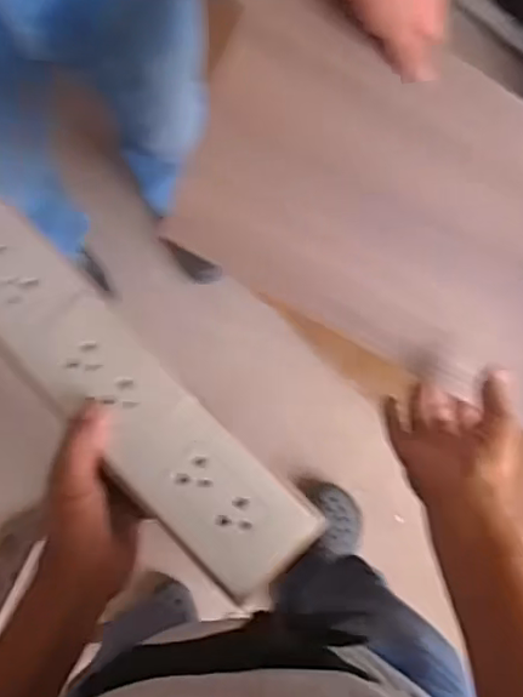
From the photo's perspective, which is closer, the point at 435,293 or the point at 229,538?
the point at 229,538

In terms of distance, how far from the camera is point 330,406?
4.743ft

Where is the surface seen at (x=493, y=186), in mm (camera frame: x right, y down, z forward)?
(216, -151, 679)

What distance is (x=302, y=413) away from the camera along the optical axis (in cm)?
146.1

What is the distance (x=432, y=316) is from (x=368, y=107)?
0.632 ft

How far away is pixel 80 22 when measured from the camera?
691mm

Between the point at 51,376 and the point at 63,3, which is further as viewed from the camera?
the point at 63,3

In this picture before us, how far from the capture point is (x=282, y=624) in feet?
1.179

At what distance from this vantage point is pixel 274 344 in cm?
145.2

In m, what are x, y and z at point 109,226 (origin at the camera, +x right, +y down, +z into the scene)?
(-0.295, -0.238, 1.373)

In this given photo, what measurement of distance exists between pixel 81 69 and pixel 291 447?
90.8cm

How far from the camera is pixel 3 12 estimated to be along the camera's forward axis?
630 mm

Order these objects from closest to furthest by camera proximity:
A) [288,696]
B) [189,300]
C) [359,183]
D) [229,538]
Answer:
[288,696] < [229,538] < [359,183] < [189,300]

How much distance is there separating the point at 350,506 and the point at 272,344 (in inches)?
14.51

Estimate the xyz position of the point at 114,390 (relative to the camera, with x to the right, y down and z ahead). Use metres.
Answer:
(-0.103, 0.030, 0.488)

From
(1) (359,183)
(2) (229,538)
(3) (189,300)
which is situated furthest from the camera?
(3) (189,300)

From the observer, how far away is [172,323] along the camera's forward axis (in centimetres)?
142.0

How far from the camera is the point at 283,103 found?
1.981 feet

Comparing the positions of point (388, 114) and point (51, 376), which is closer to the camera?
point (51, 376)

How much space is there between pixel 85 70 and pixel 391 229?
1.228ft

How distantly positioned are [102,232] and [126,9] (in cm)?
70.9

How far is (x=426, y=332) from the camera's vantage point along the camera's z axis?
2.101 ft
